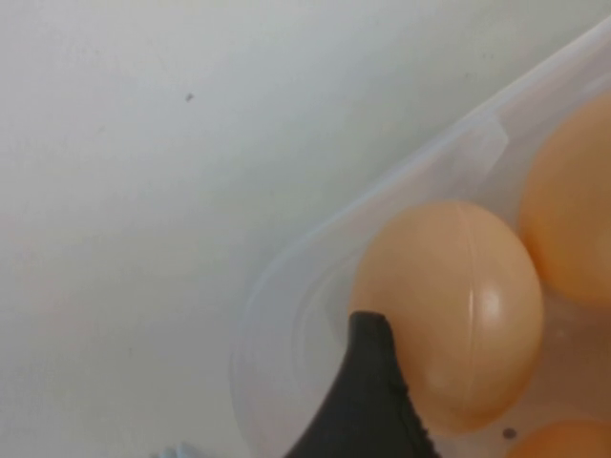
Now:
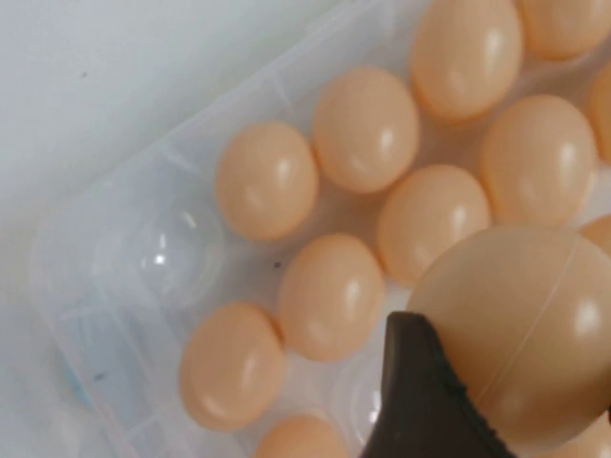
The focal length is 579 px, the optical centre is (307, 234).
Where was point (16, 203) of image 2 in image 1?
[46, 272]
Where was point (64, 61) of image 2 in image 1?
[135, 63]
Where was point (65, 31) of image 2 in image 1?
[139, 20]
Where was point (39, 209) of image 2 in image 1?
[80, 283]
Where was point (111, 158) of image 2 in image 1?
[195, 212]
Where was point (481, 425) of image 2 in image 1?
on the gripper
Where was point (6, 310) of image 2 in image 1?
[16, 438]
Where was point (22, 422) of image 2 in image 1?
out of view
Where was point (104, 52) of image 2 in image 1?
[196, 51]
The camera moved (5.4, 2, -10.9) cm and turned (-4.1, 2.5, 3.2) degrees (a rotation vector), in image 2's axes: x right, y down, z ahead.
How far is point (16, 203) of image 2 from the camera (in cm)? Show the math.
Same point in image 1: (46, 272)
Lens distortion: small
Without the rotation = (46, 272) rotated by (4.1, -2.5, -3.2) degrees = (17, 246)
Disparity in y = 246 − 203 = 43 px
Pixels from centre = 246 − 234 = 12 px
Depth = (focal length × move down − pixels from centre × move ahead) / disparity = (579 × 2 − 12 × (-10.9)) / 43 = (1158 − (-130.8)) / 43 = 1288.8 / 43 = 30.0 cm
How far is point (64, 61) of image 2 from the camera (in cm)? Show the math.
Same point in image 1: (135, 63)
Lens distortion: small
Without the rotation = (135, 63) rotated by (4.1, -2.5, -3.2) degrees = (92, 25)
Disparity in y = 25 − 61 = -36 px
Pixels from centre = 25 − 234 = -209 px
Depth = (focal length × move down − pixels from centre × move ahead) / disparity = (579 × 2 − (-209) × (-10.9)) / (-36) = (1158 − 2278.1) / (-36) = -1120.1 / (-36) = 31.1 cm
